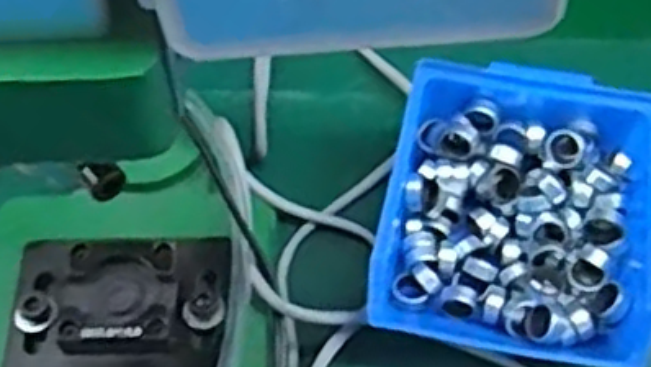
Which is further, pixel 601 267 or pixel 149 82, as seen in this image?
pixel 601 267

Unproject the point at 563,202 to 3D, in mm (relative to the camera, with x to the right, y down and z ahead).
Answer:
(113, 9, 469)

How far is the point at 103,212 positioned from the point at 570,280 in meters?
0.22

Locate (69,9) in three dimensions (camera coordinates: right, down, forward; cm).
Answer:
(-5.7, -3.9, 22.6)

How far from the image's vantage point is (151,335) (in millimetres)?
404

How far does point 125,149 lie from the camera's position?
0.25m

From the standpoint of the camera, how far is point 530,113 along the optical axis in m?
0.50

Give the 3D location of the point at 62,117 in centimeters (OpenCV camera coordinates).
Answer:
(-6.1, -1.6, 23.5)

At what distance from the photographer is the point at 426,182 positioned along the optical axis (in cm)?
48.2

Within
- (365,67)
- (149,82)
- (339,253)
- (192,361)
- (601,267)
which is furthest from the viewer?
(365,67)

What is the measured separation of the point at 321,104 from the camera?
55.6cm

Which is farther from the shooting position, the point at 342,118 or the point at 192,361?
the point at 342,118

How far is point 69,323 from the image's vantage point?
1.332ft

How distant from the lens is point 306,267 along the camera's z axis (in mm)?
501

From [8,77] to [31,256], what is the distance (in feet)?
0.74

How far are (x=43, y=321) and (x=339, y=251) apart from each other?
155 millimetres

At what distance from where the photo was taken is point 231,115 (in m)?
0.52

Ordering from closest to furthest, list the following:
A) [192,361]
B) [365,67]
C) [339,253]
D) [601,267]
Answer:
[192,361]
[601,267]
[339,253]
[365,67]

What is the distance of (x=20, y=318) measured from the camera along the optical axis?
0.42 m

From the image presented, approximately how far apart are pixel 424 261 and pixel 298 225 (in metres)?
0.07

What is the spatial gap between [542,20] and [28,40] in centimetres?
11.6

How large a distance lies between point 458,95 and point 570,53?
116 mm

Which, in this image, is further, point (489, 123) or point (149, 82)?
point (489, 123)
